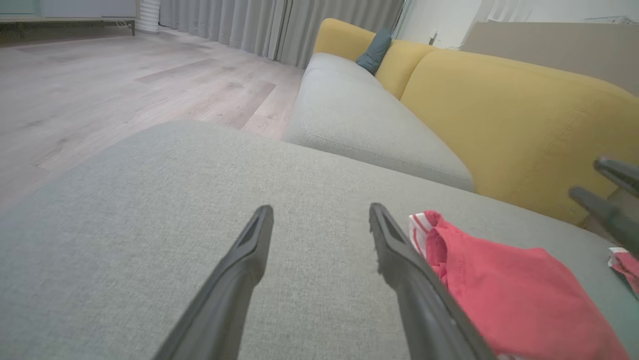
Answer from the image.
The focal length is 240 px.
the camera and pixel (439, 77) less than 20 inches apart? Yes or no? no
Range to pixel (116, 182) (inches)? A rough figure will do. around 10 inches
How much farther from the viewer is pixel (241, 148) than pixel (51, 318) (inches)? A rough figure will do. around 9 inches
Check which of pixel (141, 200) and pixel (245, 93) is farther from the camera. pixel (245, 93)
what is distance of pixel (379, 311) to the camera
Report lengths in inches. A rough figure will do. around 8 inches
